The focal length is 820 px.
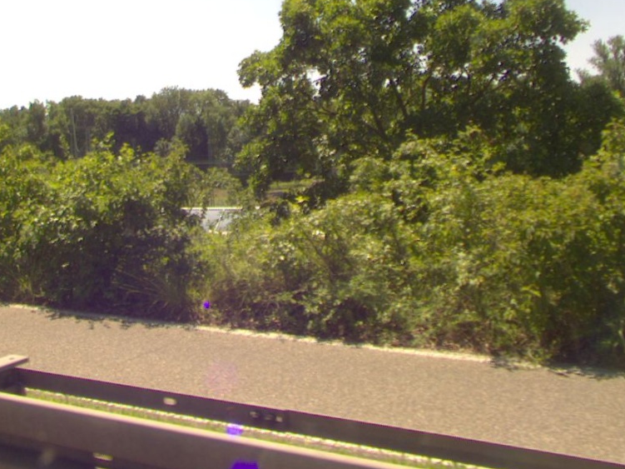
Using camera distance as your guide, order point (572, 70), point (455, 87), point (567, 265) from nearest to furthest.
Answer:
point (567, 265)
point (572, 70)
point (455, 87)

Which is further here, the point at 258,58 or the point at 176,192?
the point at 258,58

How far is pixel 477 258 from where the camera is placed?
593 cm

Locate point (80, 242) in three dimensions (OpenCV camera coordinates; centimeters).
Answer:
(-202, 8, 697)

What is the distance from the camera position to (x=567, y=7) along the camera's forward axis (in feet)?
39.2

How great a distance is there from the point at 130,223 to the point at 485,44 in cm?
572

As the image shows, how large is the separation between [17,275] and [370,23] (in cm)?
650

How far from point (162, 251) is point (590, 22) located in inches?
263

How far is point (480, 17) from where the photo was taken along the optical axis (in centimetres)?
1118

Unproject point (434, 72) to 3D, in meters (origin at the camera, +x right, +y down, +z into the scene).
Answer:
(1.89, -2.49, 13.39)

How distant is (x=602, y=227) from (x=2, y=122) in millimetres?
11537

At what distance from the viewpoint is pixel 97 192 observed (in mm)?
7323

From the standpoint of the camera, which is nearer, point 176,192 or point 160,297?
point 160,297

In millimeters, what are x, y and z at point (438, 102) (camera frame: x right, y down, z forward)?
(1931, -2002, 13222)

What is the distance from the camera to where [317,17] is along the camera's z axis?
38.1ft

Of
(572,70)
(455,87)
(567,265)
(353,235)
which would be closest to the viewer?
(567,265)

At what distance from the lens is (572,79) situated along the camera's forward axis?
11556mm

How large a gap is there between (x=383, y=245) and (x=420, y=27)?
6722mm

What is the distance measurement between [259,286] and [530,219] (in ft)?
6.93

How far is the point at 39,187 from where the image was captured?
781 cm

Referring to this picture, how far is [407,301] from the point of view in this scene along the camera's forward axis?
6568 mm

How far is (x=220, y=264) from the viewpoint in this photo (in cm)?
806

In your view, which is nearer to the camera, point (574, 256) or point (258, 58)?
point (574, 256)
